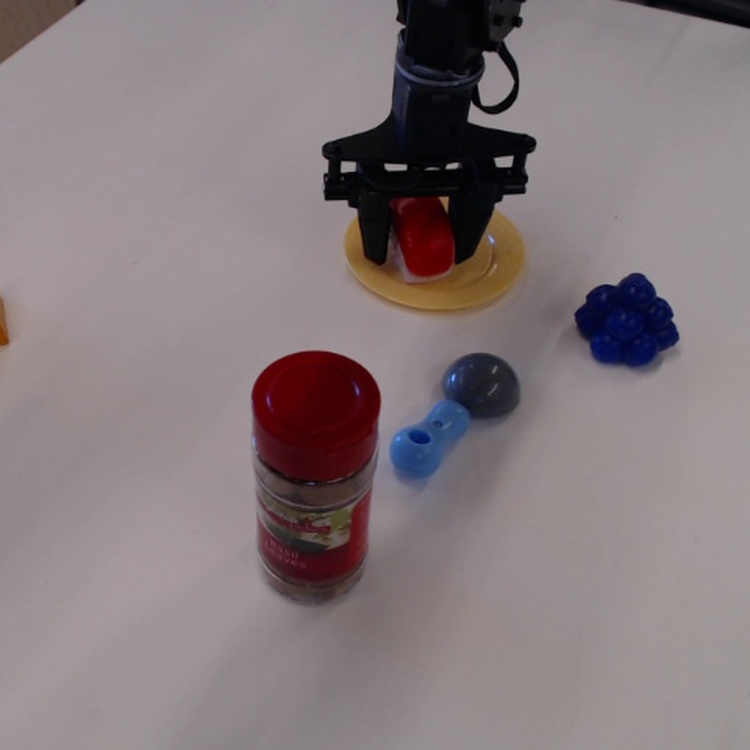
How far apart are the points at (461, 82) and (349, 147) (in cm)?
6.7
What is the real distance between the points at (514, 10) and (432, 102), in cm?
5.2
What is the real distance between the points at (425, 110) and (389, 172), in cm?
5.1
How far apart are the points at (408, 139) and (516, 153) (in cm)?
5.7
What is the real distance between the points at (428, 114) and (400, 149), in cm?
2.8
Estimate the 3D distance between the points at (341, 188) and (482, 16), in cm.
10.8
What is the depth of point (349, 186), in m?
0.479
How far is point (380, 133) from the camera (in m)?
0.475
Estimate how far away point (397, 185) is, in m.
0.480
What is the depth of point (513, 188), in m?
0.485
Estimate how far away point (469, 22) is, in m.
0.397
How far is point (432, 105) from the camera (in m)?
0.435
